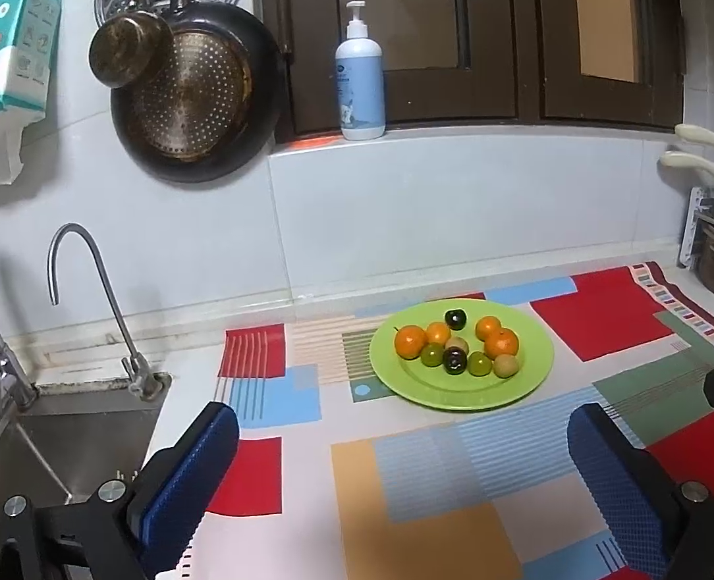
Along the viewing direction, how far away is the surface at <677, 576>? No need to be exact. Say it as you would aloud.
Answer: four centimetres
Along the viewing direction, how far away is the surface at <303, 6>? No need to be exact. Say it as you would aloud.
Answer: forty-five centimetres
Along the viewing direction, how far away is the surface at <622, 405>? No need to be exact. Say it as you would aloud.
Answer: thirty-five centimetres
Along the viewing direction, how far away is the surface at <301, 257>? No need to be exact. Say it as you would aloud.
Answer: fifty-four centimetres
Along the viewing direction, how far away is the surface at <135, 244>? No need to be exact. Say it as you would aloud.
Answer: fifty centimetres
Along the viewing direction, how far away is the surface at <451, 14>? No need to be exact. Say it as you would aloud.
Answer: forty-eight centimetres
